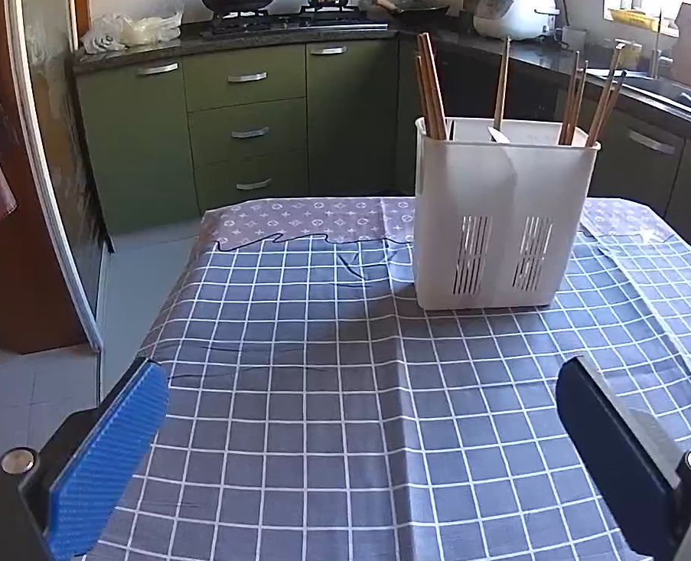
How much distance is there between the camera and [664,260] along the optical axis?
18.35 inches

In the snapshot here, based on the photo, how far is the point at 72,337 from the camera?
130.7 centimetres

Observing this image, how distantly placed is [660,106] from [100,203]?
6.121 ft

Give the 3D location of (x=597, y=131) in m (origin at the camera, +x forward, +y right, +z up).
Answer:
(0.313, 0.194, 0.111)

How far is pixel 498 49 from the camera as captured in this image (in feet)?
4.290

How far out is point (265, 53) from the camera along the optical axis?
1578 mm

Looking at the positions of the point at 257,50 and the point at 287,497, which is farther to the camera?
the point at 257,50

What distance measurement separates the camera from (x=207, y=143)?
5.579ft

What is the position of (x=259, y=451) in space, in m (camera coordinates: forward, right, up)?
(0.296, -0.057, -0.115)

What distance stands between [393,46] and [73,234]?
139.4cm

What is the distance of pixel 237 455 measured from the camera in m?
0.292

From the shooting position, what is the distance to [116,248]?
1.803m

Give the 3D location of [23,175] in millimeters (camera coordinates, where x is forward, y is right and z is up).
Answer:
(990, -839, 247)

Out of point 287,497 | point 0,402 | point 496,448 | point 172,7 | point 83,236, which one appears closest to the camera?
point 287,497

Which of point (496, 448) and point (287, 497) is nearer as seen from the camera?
point (287, 497)

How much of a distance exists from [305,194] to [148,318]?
87.5 cm

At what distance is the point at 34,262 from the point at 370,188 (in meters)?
1.457

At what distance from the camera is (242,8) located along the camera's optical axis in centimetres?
161.6

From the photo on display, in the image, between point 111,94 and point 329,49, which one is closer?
point 111,94

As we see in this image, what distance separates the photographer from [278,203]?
59.0cm

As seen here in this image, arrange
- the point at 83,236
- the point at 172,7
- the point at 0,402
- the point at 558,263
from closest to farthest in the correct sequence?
the point at 558,263
the point at 0,402
the point at 83,236
the point at 172,7

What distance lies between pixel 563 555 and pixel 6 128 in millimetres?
1301

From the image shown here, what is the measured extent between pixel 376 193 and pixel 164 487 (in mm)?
1963
